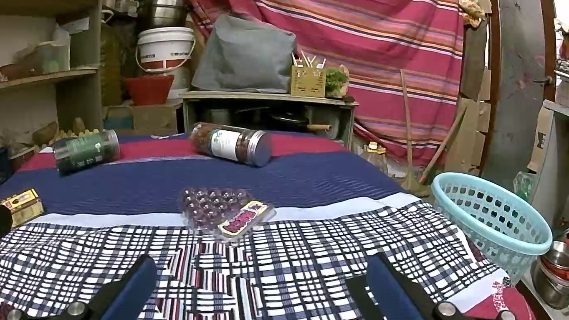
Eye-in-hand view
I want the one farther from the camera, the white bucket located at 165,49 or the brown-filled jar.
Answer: white bucket
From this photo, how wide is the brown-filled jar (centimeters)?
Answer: 5.6
